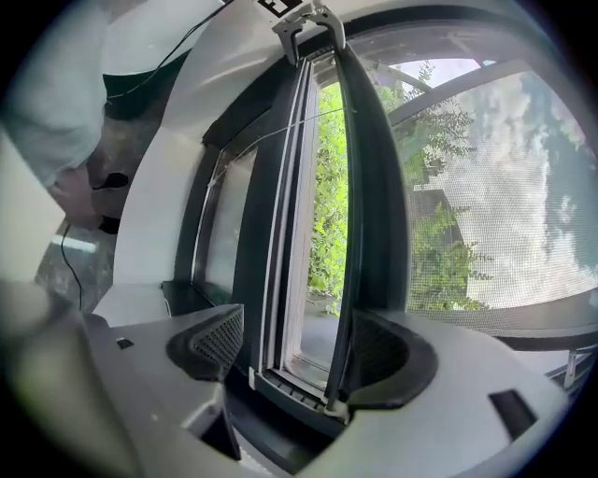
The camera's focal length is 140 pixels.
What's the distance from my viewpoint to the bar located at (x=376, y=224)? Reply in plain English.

Its depth is about 3.8 inches.

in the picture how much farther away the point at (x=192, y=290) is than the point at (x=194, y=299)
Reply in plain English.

Around 4.8 inches deeper.

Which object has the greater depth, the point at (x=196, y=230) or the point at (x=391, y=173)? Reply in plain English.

The more distant is the point at (x=196, y=230).

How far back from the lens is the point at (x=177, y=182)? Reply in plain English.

Close to 20.6 inches.

